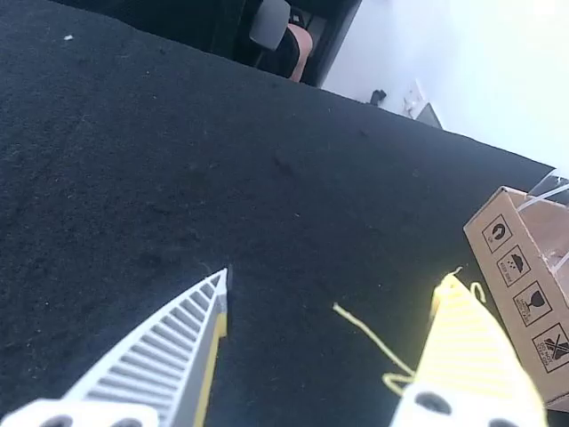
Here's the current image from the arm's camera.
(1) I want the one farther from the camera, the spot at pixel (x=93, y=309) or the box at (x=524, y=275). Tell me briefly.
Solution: The box at (x=524, y=275), it's more distant.
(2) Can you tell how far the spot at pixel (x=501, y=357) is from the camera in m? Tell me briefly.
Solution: Its depth is about 0.088 m.
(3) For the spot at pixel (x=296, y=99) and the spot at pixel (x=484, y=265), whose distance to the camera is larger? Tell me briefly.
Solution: The spot at pixel (x=296, y=99) is deeper.
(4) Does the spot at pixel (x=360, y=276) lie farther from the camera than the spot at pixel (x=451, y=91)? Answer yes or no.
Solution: no
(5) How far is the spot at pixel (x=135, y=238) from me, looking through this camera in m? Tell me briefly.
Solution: I'd estimate 0.245 m.
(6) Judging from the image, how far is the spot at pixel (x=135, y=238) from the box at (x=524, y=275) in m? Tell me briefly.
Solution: Around 0.266 m, point to point.
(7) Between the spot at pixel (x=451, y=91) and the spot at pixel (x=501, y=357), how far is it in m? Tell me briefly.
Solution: The distance is about 1.300 m.
